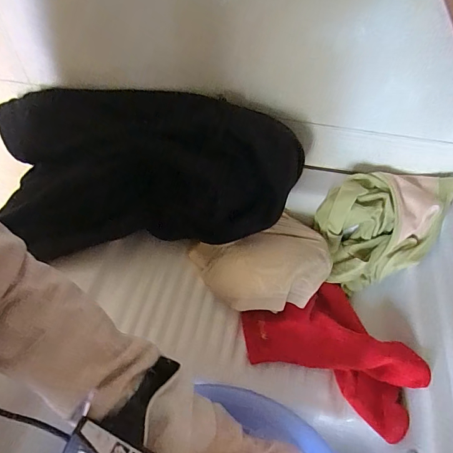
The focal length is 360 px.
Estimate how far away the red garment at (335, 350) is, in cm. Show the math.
Opposite edges: (240, 319), (409, 417)
True size ≈ 22.2 cm
Size in pixels = √((409 - 240)² + (417 - 319)²) = 195 px
Distance from the camera = focal length · true size / size in pixels = 360 · 22.2 / 195 = 41.0 cm
